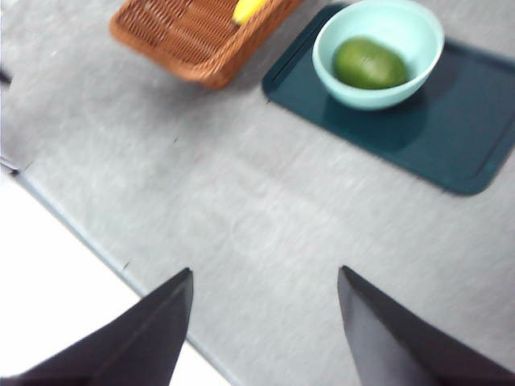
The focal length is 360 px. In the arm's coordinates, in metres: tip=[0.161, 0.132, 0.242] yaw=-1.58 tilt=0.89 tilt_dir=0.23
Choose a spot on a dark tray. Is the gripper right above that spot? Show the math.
Dark tray: pixel (451, 129)
Where the gripper would land: (335, 343)
Error right in the picture ≈ 0.131 m
Error up in the picture ≈ 0.194 m
Picture right, in the arm's axes = (cos(yaw), sin(yaw)) = (cos(-1.58), sin(-1.58)) = (-0.009, -1.000)
Picture up, in the arm's axes = (-sin(yaw), cos(yaw)) = (1.000, -0.009)
Move = error right · picture right + error up · picture up = 0.131 · (-0.009, -1.000) + 0.194 · (1.000, -0.009) = (0.193, -0.133) m
New position = tip + move = (0.161, 0.132) + (0.193, -0.133) = (0.354, -0.001) m
Length of the move = √(0.193² + (-0.133)²) = 0.234 m
Lined up (within 0.02 m)? 0.234 ≥ 0.02, so no
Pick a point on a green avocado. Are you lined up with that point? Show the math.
Green avocado: pixel (369, 63)
Where the gripper would land: (335, 343)
Error right in the picture ≈ 0.060 m
Error up in the picture ≈ 0.246 m
Picture right, in the arm's axes = (cos(yaw), sin(yaw)) = (cos(-1.58), sin(-1.58)) = (-0.009, -1.000)
Picture up, in the arm's axes = (-sin(yaw), cos(yaw)) = (1.000, -0.009)
Move = error right · picture right + error up · picture up = 0.060 · (-0.009, -1.000) + 0.246 · (1.000, -0.009) = (0.245, -0.062) m
New position = tip + move = (0.161, 0.132) + (0.245, -0.062) = (0.406, 0.070) m
Length of the move = √(0.245² + (-0.062)²) = 0.253 m
Lined up (within 0.02 m)? 0.253 ≥ 0.02, so no
